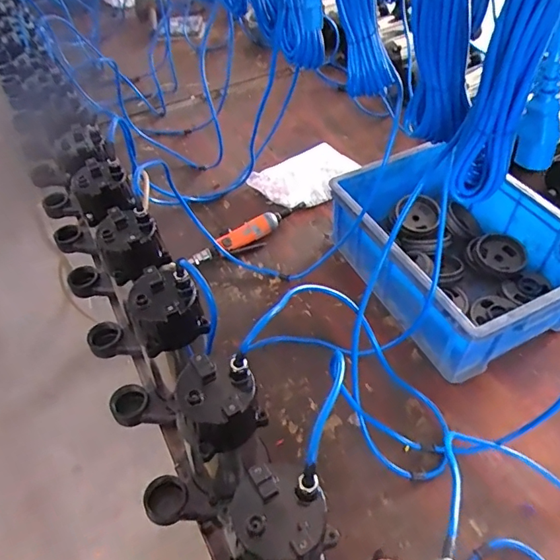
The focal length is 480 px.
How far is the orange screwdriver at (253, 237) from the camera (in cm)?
96.9
